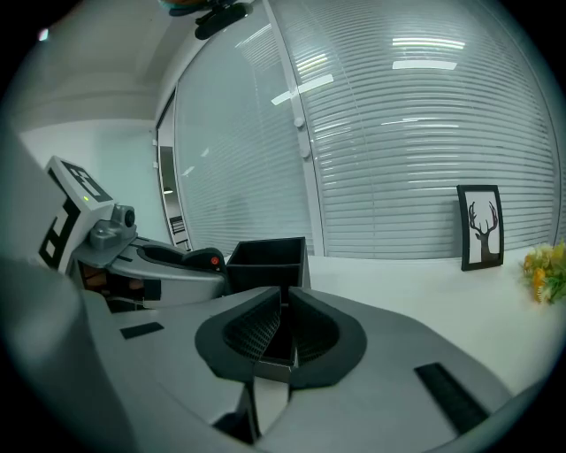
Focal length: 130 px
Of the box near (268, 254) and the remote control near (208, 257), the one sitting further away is the box.
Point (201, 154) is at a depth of 67.9 cm.
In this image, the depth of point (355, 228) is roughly 37.1 cm.
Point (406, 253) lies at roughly 30.4 cm from the camera.
